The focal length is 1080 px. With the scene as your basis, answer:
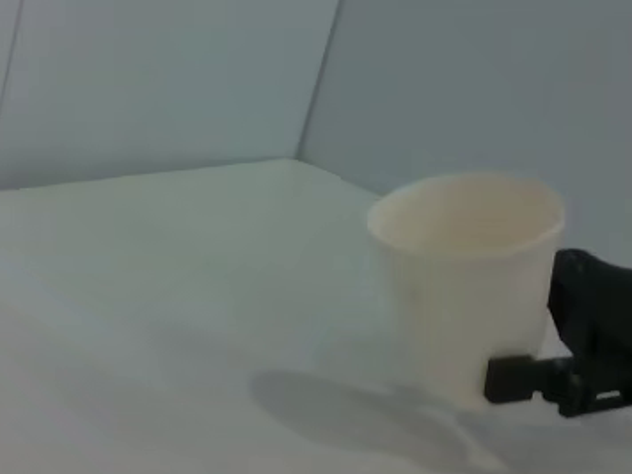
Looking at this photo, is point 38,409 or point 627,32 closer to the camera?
point 38,409

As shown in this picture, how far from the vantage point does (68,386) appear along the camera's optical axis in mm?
431

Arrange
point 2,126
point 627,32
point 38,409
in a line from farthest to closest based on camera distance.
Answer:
1. point 627,32
2. point 2,126
3. point 38,409

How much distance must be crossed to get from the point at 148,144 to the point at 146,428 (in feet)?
1.22

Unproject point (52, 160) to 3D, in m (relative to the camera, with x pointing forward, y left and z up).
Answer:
(0.676, 0.167, 0.049)

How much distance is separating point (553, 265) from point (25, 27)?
1.083 ft

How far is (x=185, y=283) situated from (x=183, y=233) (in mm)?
86

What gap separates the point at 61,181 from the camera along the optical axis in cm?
69.1

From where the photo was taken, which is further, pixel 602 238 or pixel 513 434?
pixel 602 238

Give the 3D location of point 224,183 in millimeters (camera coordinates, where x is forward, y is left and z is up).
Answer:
(803, 68, 40)

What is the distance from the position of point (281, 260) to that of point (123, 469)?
0.30 metres

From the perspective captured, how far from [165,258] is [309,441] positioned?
0.623ft

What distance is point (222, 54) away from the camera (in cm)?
79.3

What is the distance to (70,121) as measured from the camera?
0.68 m

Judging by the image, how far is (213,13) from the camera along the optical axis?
76.4cm

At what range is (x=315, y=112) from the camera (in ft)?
3.10

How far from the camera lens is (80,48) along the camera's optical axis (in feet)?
2.16

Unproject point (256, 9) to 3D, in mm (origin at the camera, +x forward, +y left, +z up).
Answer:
(811, 45, 171)

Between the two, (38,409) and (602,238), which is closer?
(38,409)

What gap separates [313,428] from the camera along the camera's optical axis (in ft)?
1.54

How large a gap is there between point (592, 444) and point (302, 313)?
0.16m

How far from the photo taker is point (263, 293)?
0.61 meters

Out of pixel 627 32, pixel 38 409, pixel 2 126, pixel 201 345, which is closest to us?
pixel 38 409
